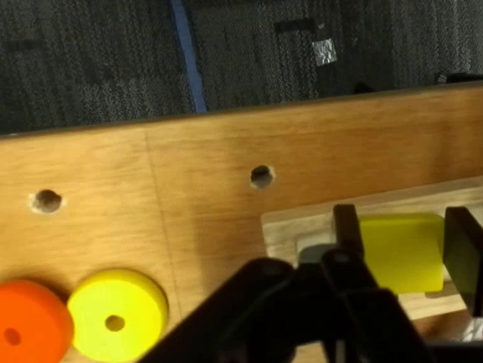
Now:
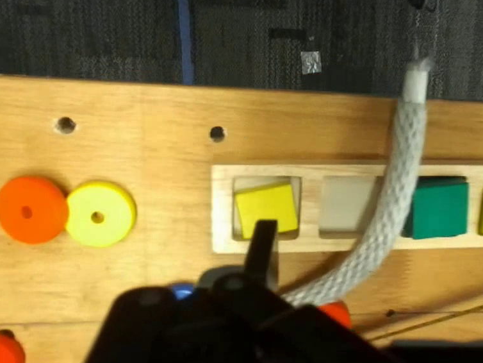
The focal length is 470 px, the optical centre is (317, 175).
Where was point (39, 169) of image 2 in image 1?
[21, 269]
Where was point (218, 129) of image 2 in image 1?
[262, 169]
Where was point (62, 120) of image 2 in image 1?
[42, 194]
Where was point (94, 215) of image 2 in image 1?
[109, 320]
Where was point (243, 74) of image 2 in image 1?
[254, 77]
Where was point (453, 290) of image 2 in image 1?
out of view
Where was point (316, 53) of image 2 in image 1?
[328, 41]
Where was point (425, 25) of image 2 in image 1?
out of view
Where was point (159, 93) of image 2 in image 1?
[171, 133]
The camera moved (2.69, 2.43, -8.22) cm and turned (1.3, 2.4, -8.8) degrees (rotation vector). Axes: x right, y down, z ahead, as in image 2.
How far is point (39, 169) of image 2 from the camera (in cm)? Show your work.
In image 1: (21, 269)
Lens distortion: small
Corrected for the turn = (21, 269) rotated by (-1.3, -2.4, 8.8) degrees = (-21, 233)
Shift in y = 233 - 169 = 64 px
Pixels from centre = 233 - 175 = 58 px
Depth = (focal length * move down - pixels from centre * move ahead) / shift = (470 * 2.43 - 58 * (-8.22)) / 64 = (1142.1 - (-476.76)) / 64 = 1618.86 / 64 = 25.3 cm
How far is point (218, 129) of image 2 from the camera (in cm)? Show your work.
In image 1: (262, 169)
Lens distortion: small
Corrected for the turn = (262, 169) rotated by (-1.3, -2.4, 8.8) degrees = (243, 170)
Shift in y = 170 - 129 = 41 px
Pixels from centre = 170 - 175 = -5 px
Depth = (focal length * move down - pixels from centre * move ahead) / shift = (470 * 2.43 - (-5) * (-8.22)) / 41 = (1142.1 - 41.1) / 41 = 1101 / 41 = 26.9 cm
